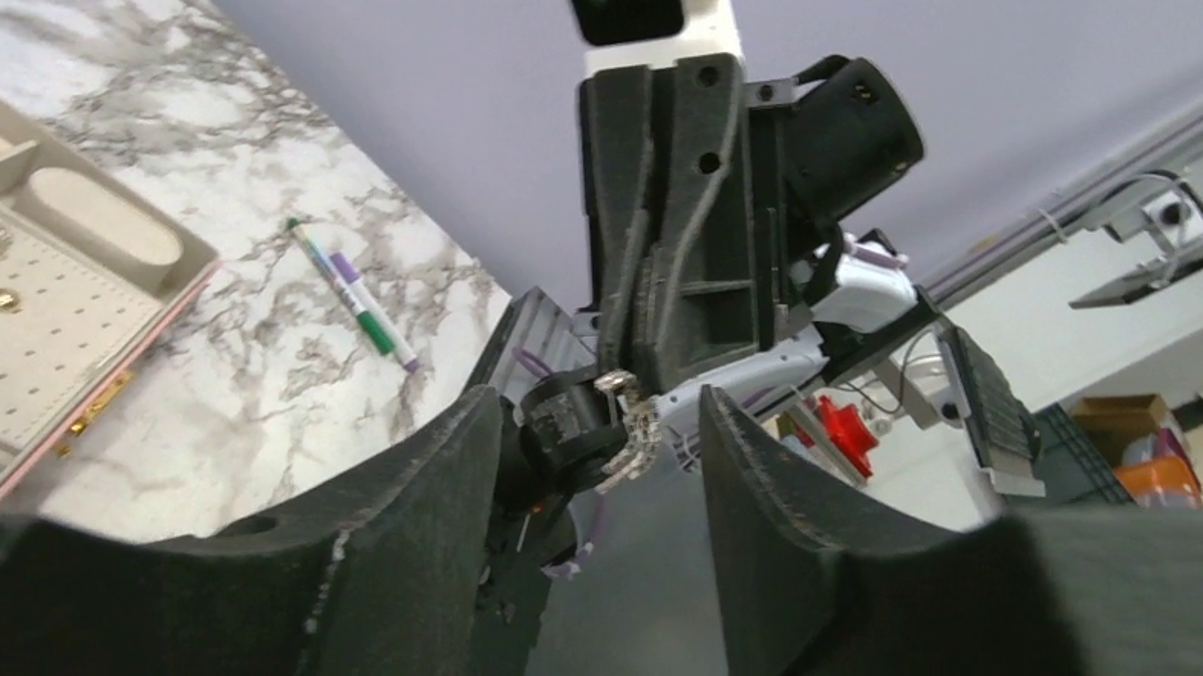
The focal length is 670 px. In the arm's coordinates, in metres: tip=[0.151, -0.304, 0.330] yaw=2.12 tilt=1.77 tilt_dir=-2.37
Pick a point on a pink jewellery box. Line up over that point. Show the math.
Pink jewellery box: pixel (94, 269)
Where the gripper would land: below the picture
Gap right in the picture ≈ -0.131 m
Gap up in the picture ≈ 0.176 m
Picture right, in the arm's axes = (cos(yaw), sin(yaw)) = (cos(2.12), sin(2.12)) = (-0.522, 0.853)
Picture up, in the arm's axes = (-sin(yaw), cos(yaw)) = (-0.853, -0.522)
Move = gap right × picture right + gap up × picture up = -0.131 × (-0.522, 0.853) + 0.176 × (-0.853, -0.522) = (-0.082, -0.204) m
New position = tip + move = (0.151, -0.304) + (-0.082, -0.204) = (0.069, -0.508) m
Length of the move = √((-0.082)² + (-0.204)²) = 0.220 m
Lined up to begin with (within 0.02 m)? 0.220 ≥ 0.02, so no
